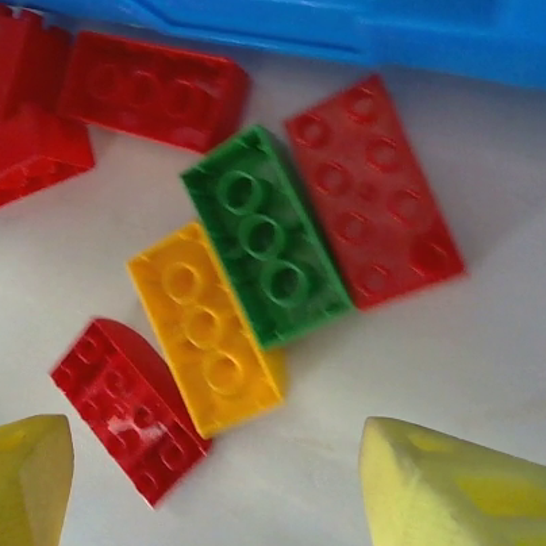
<question>Grasp planning: width of the green brick located at (276, 261)?</question>
<answer>Approx. 3.2 centimetres</answer>
<question>How wide must the gripper open to fit around the red lego located at (393, 247)?</question>
<answer>Approx. 3.1 centimetres</answer>
<question>What would the red lego located at (393, 247) measure tip to tip?</question>
<answer>Approx. 6.0 centimetres</answer>
<question>Check the length of the green brick located at (276, 261).</question>
<answer>Approx. 6.4 centimetres</answer>
